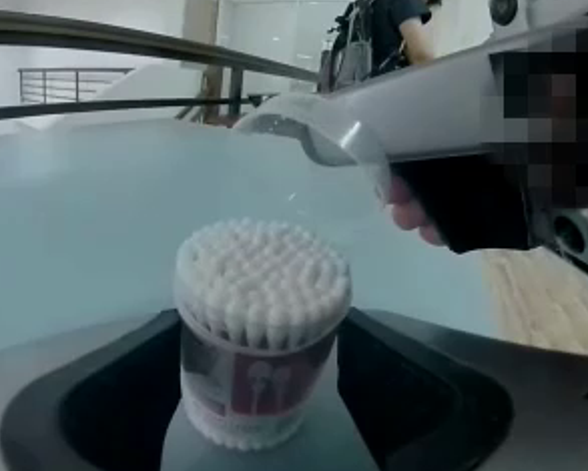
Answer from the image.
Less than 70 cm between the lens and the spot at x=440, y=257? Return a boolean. true
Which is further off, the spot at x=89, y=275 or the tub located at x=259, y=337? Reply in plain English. Ranking the spot at x=89, y=275 and the tub located at x=259, y=337 by depth, the farther comes out as the spot at x=89, y=275.
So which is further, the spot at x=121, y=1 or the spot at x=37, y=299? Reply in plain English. Between the spot at x=121, y=1 and the spot at x=37, y=299, the more distant from the lens is the spot at x=121, y=1.
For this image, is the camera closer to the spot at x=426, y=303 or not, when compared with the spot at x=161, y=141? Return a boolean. true
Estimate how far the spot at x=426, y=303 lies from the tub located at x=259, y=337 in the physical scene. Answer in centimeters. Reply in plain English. The vector from the tub located at x=259, y=337 to the spot at x=426, y=303 has a length of 19.2 cm.
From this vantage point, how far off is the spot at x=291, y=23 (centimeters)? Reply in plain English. The spot at x=291, y=23 lies at roughly 402.8 cm from the camera.
